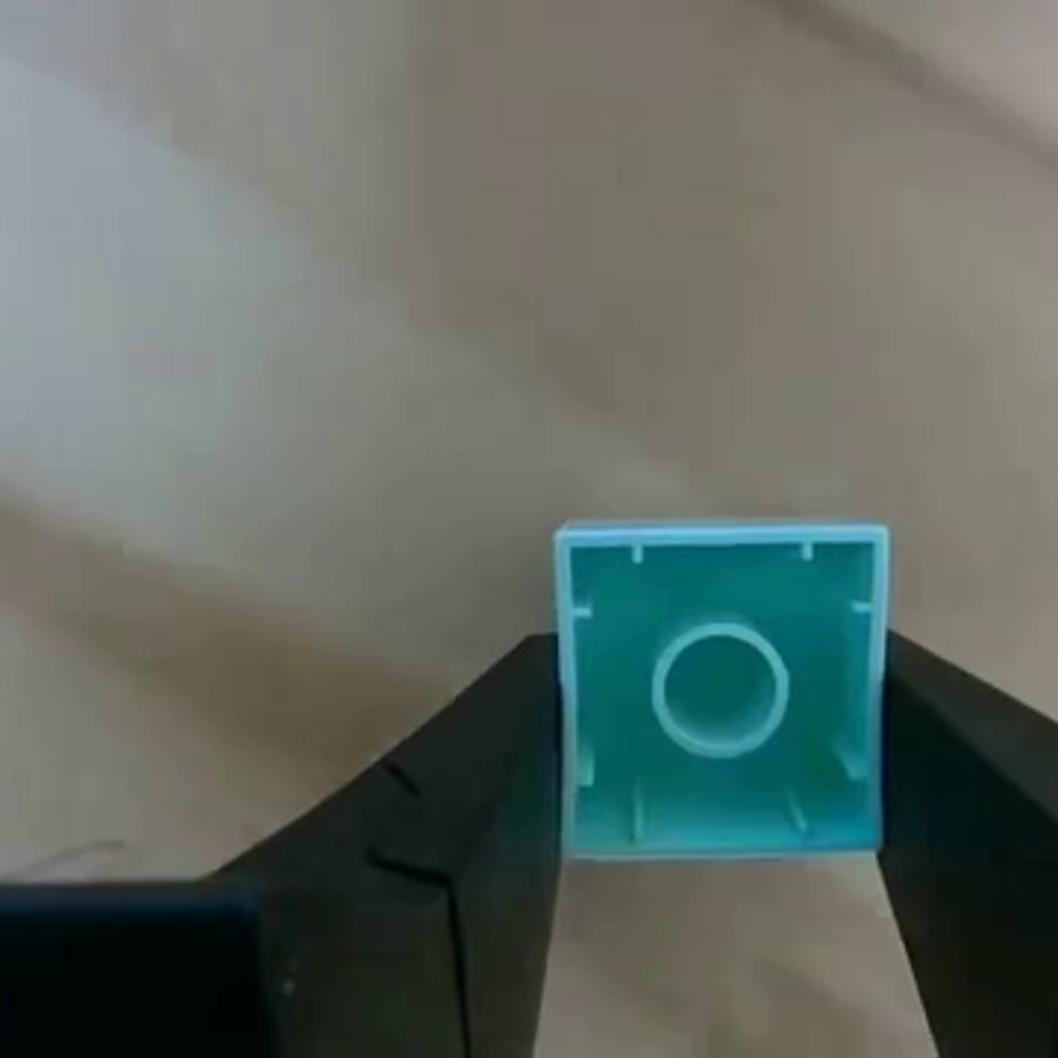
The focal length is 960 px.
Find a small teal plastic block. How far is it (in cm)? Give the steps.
Pixel: (721, 615)
Opposite edges: (721, 524), (721, 856)
Apparent span = 856 - 524 = 332 px
Physical span ≈ 3.1 cm
Depth = focal length × physical span / apparent span = 960 × 3.1 / 332 = 9.0 cm
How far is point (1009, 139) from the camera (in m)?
0.113
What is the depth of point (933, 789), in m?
0.082
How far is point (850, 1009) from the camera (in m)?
0.119
